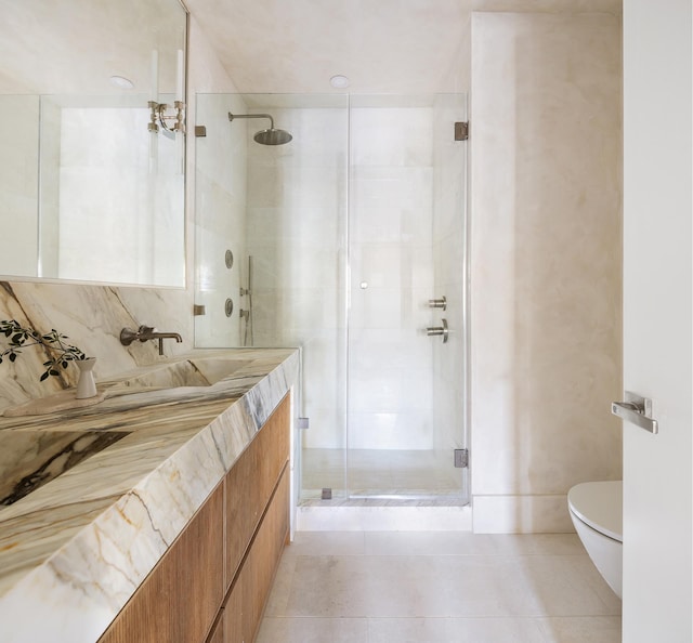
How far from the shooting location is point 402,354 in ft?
7.25

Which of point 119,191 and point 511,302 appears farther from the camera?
point 511,302

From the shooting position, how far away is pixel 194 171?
2.06 m

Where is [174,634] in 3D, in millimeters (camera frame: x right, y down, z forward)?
(-264, 482, 646)

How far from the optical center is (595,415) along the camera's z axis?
203cm

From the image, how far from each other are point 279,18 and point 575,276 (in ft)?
6.12

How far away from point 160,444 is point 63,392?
0.60 meters

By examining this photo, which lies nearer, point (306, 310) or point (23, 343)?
point (23, 343)

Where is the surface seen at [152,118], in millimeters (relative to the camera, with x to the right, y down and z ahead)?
(-736, -768, 1590)

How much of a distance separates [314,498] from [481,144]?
1907 mm

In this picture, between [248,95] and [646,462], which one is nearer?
[646,462]

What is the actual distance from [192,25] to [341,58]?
768 mm

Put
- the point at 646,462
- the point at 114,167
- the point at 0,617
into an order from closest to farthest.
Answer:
the point at 0,617 → the point at 646,462 → the point at 114,167

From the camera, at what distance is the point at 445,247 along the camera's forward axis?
7.07 feet

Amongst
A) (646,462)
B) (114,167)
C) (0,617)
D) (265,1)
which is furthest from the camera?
(265,1)

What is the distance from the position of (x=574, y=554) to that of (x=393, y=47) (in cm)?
259

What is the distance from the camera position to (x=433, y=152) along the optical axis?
220 centimetres

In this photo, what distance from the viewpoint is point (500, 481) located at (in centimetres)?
202

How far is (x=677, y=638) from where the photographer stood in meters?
0.81

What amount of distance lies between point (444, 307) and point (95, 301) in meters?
1.56

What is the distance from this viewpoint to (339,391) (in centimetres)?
221

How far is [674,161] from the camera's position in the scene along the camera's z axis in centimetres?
80

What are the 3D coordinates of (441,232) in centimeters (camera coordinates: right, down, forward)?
(49, -46, 217)
